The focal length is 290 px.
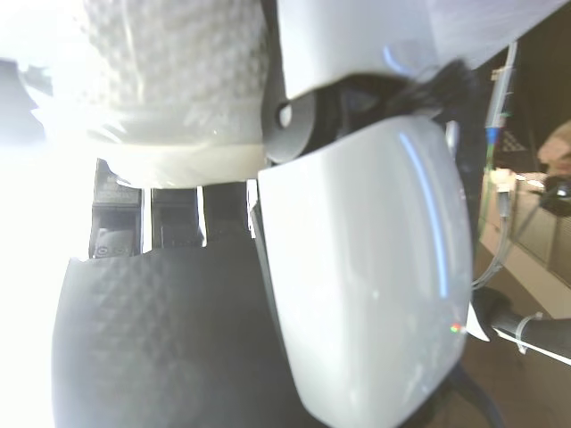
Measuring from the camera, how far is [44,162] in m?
0.396

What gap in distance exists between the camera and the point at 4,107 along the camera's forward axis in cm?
35.4
